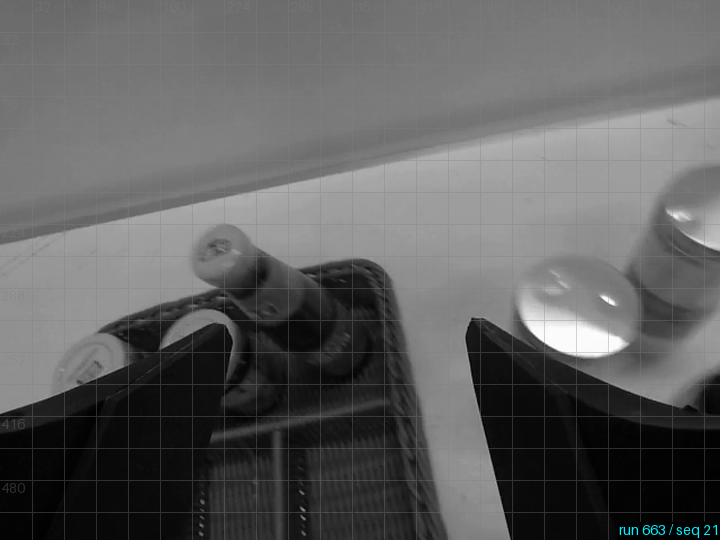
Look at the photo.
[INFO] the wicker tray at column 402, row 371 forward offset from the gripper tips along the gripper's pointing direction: 6.7 cm.
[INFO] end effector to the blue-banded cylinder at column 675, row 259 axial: 7.7 cm.
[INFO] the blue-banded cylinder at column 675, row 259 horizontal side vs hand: Right.
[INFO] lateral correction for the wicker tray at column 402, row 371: Right.
